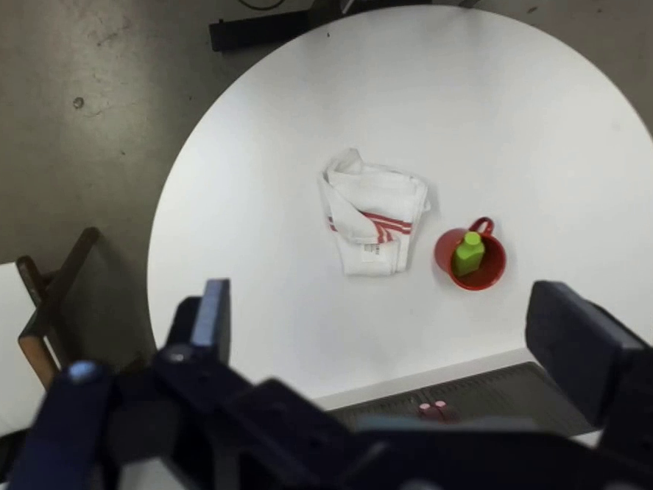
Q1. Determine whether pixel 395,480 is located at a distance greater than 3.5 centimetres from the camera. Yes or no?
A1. yes

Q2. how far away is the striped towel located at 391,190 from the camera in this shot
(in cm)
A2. 85.8 centimetres

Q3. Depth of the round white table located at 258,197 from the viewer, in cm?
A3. 87.1 centimetres

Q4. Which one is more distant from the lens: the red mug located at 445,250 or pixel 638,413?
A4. the red mug located at 445,250

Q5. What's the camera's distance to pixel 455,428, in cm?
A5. 10.2 centimetres

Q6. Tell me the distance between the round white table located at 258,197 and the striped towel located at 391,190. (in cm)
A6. 21.1 centimetres

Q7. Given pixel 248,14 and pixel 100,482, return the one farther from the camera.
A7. pixel 248,14

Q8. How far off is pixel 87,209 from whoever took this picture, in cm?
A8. 160.8 centimetres

